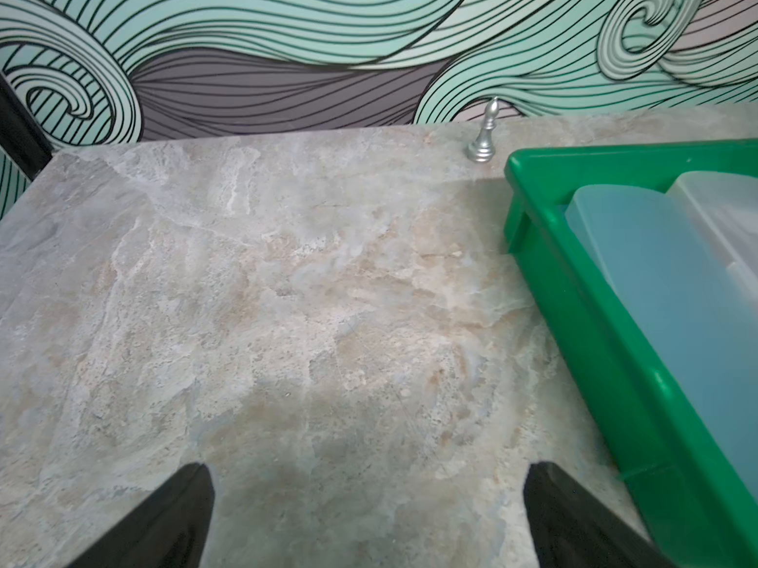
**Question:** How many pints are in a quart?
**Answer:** Two pints

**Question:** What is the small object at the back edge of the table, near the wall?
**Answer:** A silver chess piece, likely a bishop or pawn

**Question:** The point located at (695, 319), relative to the gripper: left side or right side?
**Answer:** right

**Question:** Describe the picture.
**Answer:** A gripper's two dark fingers reach over a mottled stone-look table with a green bin holding translucent plastic items, a small silver chess piece, and a wavy-patterned backdrop behind.

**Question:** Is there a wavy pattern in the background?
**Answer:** Yes, there is

